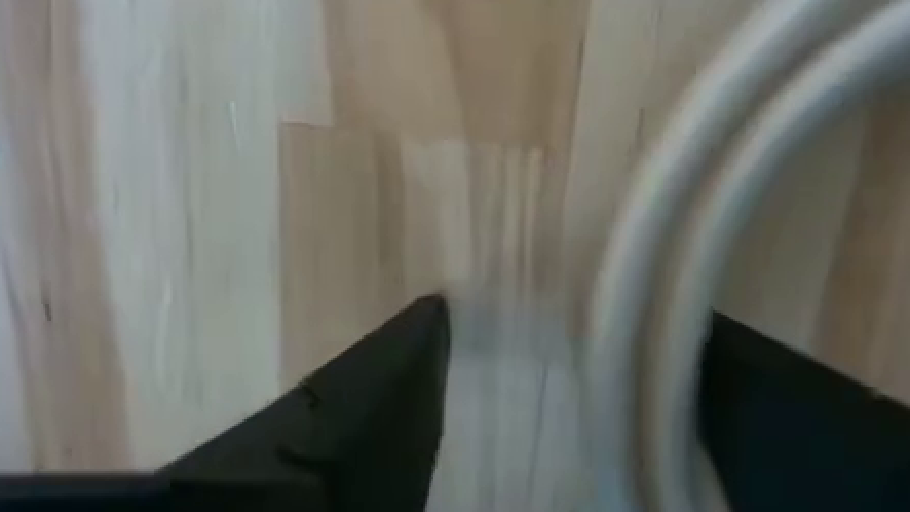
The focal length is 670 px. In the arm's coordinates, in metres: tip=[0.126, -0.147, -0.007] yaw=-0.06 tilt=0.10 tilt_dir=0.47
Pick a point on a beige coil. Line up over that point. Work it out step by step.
Beige coil: at (652, 441)
Spot straight below the gripper: (566, 336)
Gap right in the picture ≈ 0.008 m
Gap up in the picture ≈ -0.007 m
Picture right, in the arm's axes = (cos(yaw), sin(yaw)) = (cos(-0.06), sin(-0.06)) = (0.998, -0.060)
Picture up, in the arm's axes = (-sin(yaw), cos(yaw)) = (0.060, 0.998)
Move = gap right · picture right + gap up · picture up = 0.008 · (0.998, -0.060) + (-0.007) · (0.060, 0.998) = (0.008, -0.007) m
Target = tip + move = (0.126, -0.147) + (0.008, -0.007) = (0.134, -0.154) m
Distance to move = √(0.008² + (-0.007)²) = 0.011 m
Lined up before moving (within 0.02 m)? 0.011 < 0.02, so yes
